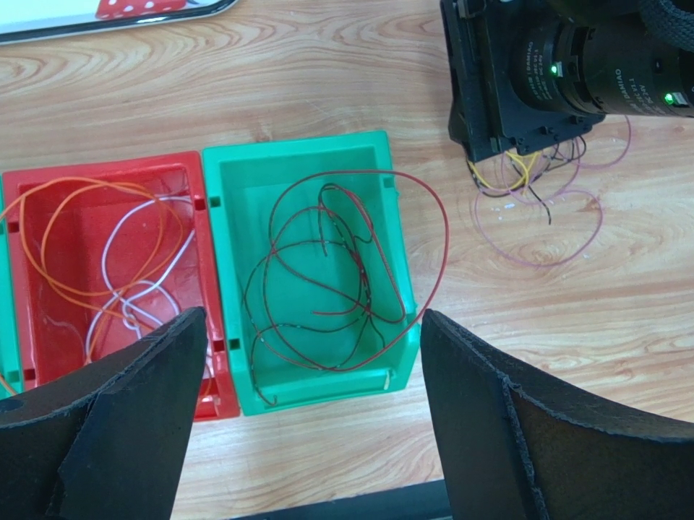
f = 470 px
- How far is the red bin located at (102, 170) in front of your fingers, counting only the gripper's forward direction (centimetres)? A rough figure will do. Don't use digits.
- fifteen centimetres
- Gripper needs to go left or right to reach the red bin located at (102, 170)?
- left
